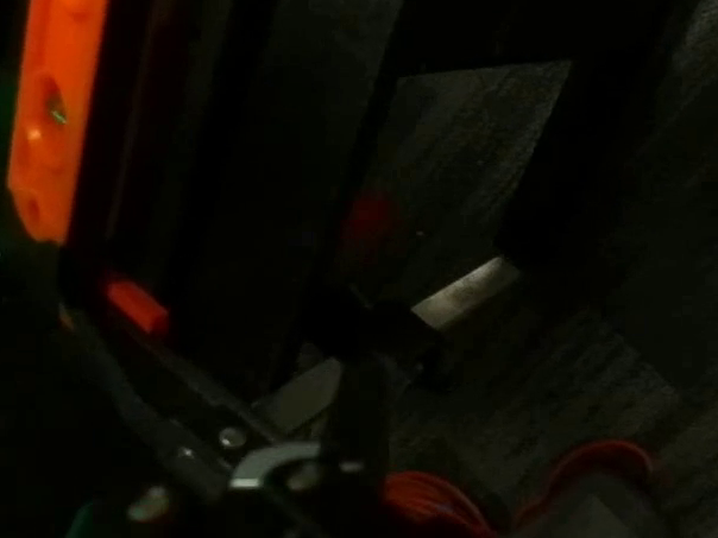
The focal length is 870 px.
Q: Please tell me the depth of the surface at (410,462) as seen from the camera.
A: about 123.5 centimeters
Q: Please tell me the depth of the surface at (712,124) as seen from the camera.
A: about 89.3 centimeters
Q: Please tell me the depth of the surface at (700,130) as seen from the camera.
A: about 90.1 centimeters
Q: Please tell me the depth of the surface at (464,181) as seen from the camera.
A: about 106.6 centimeters
Q: Please tell me the depth of the surface at (495,134) as seen from the camera.
A: about 103.0 centimeters
Q: Please tell me the depth of the surface at (562,495) as seen from the camera.
A: about 108.1 centimeters
Q: Depth reading at the surface at (30,173)?
A: about 29.4 centimeters
